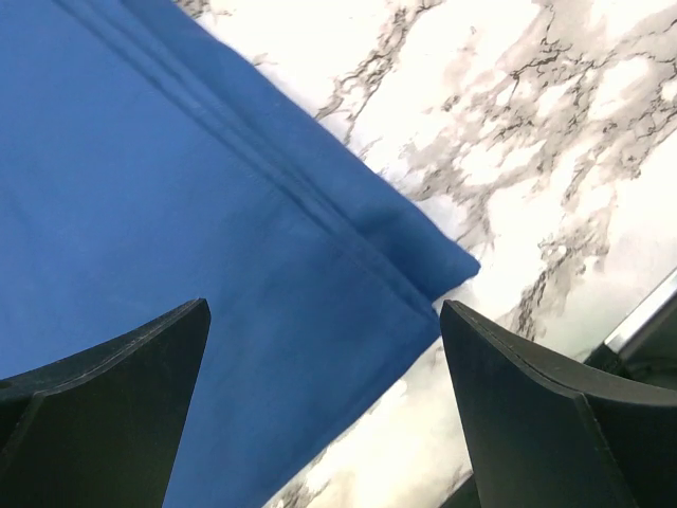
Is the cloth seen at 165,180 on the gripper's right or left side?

Left

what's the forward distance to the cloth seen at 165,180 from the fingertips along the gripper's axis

Approximately 64mm

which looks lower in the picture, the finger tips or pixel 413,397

Pixel 413,397

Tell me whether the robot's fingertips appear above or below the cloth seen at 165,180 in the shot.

Below

